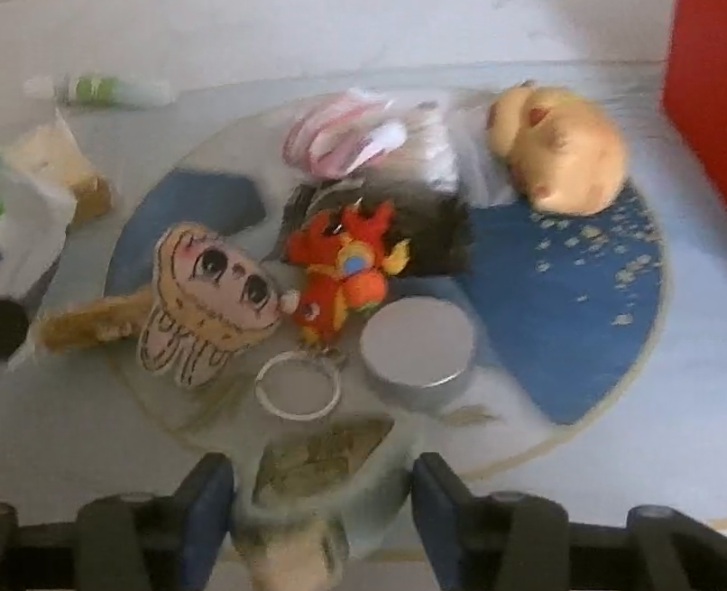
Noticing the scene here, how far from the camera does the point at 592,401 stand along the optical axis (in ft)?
0.685

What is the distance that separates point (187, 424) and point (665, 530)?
6.74 inches

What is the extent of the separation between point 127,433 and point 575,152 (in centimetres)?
18.9

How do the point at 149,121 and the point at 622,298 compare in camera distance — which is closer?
the point at 622,298

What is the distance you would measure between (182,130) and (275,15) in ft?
0.488

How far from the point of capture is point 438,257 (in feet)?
0.773

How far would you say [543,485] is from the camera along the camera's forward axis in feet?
0.624

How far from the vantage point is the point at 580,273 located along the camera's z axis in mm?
248

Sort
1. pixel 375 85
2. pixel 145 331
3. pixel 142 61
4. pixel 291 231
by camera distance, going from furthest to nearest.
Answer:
1. pixel 142 61
2. pixel 375 85
3. pixel 291 231
4. pixel 145 331

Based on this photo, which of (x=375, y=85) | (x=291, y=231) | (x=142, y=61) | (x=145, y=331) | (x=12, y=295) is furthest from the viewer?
(x=142, y=61)

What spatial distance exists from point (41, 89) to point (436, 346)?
0.335 meters

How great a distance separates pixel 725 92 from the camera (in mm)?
249

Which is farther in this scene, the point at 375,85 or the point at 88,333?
the point at 375,85

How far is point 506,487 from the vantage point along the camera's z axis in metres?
0.191

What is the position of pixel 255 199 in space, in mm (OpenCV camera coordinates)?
(-48, -43, 299)

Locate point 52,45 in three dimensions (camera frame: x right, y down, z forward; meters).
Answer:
(-0.250, -0.206, 0.479)

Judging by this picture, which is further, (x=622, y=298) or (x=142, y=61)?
(x=142, y=61)

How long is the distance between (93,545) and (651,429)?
177 millimetres

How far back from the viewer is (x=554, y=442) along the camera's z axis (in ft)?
0.656

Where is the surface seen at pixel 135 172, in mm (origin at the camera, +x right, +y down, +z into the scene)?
(-117, -64, 329)

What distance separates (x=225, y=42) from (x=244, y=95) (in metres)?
0.084

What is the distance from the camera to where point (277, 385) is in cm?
21.9

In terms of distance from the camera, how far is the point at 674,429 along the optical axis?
19.8 cm
